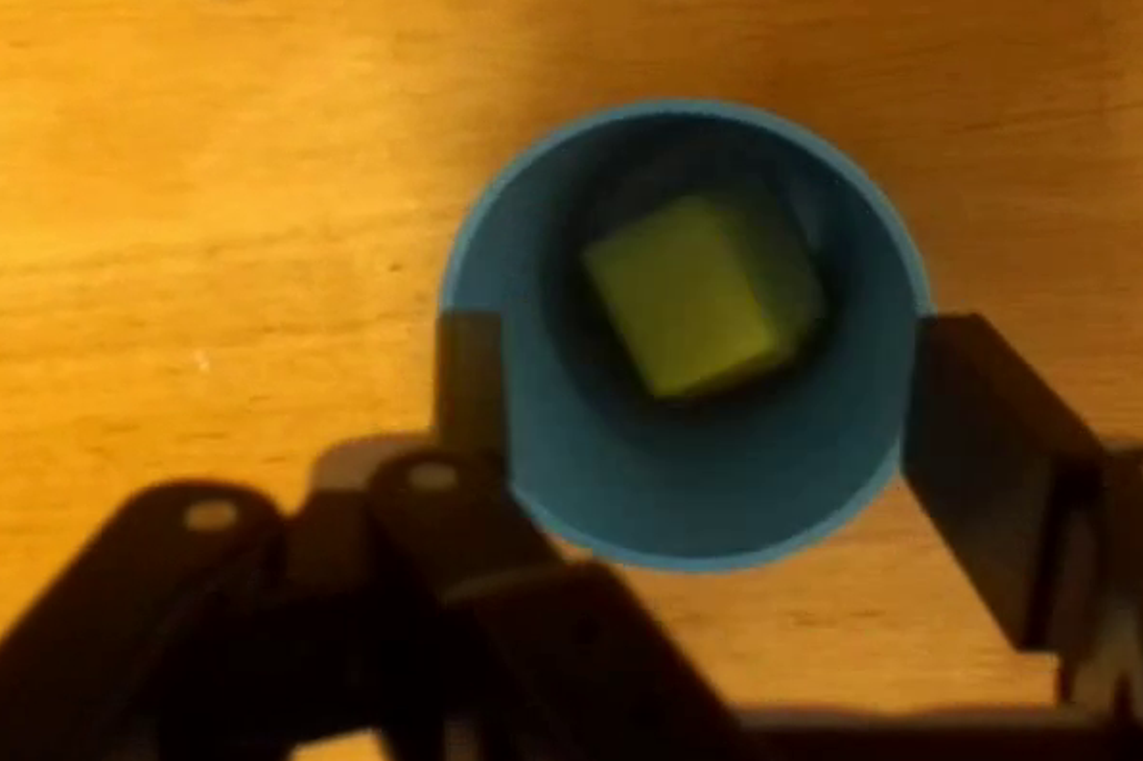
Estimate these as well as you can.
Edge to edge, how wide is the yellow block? Around 4.1 cm.
